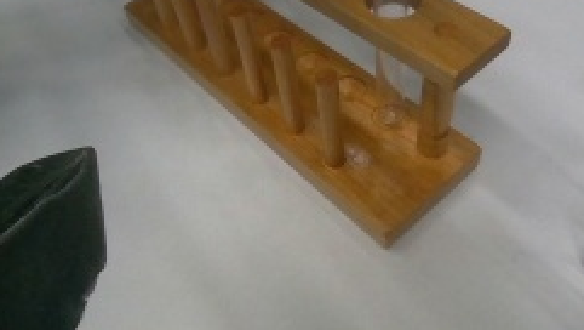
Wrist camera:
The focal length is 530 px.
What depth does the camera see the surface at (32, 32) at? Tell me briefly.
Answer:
Measured from the camera, the surface at (32, 32) is 371 millimeters away.
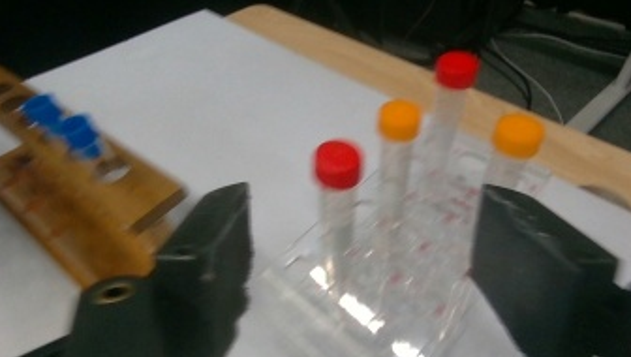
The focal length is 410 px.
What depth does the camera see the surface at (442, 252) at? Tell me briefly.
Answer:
Measured from the camera, the surface at (442, 252) is 197 millimeters away.
